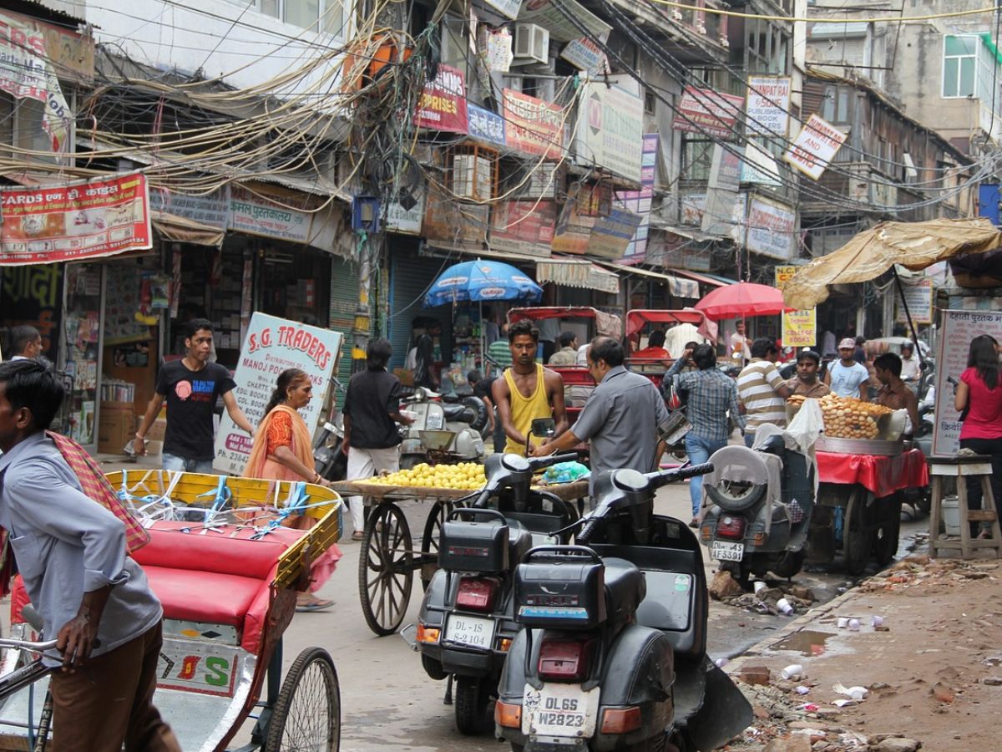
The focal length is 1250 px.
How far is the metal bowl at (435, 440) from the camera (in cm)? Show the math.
Edges: (419, 438), (454, 439)
True size ≈ 33.9 cm
Size in pixels = √((454 − 419)² + (439 − 438)²) = 35 px
Distance = focal length × true size ÷ size in pixels = 1250 × 33.9 ÷ 35 = 1210.7 cm
